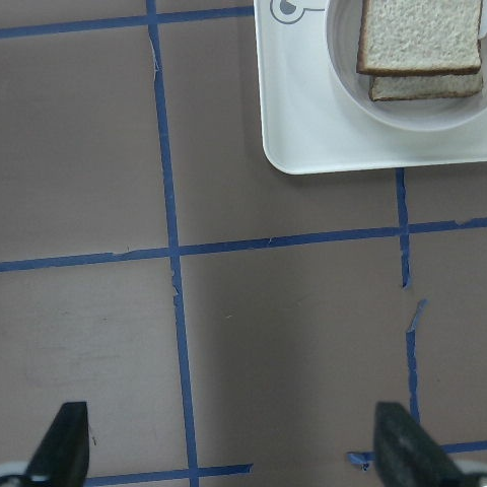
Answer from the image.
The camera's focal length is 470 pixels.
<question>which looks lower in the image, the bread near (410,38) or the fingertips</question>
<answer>In the image, the fingertips appear lower than the bread near (410,38).</answer>
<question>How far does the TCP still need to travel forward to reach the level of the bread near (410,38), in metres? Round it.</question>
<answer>Estimated 0.31 m.</answer>
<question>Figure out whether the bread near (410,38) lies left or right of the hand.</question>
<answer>Hmm, right.</answer>
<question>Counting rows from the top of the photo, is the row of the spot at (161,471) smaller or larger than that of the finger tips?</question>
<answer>The row number is larger for the spot at (161,471).</answer>
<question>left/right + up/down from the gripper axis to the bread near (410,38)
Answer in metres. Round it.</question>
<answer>Move 0.19 m to the right and 0.22 m up.</answer>
